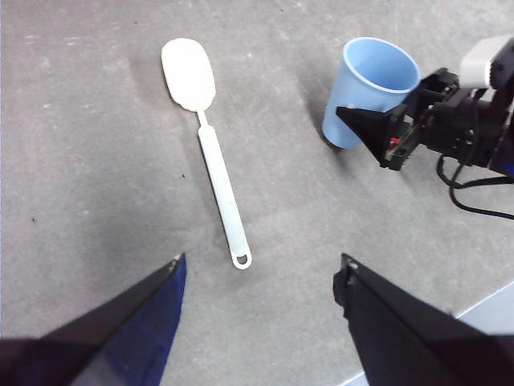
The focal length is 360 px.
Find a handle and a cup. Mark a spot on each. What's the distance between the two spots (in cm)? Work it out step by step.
Handle: pixel (238, 244), depth ~ 37.0 cm
Cup: pixel (377, 74), depth ~ 41.9 cm
Offset in the image plane ~ 24.5 cm
Depth offset = 41.9 - 37.0 = 4.9 cm
Distance = sqrt(offset in the image plane**2 + depth offset**2) = sqrt(24.5**2 + 4.9**2) = 25.0 cm
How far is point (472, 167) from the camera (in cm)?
51.6
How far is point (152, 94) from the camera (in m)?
0.438
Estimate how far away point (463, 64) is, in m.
0.300
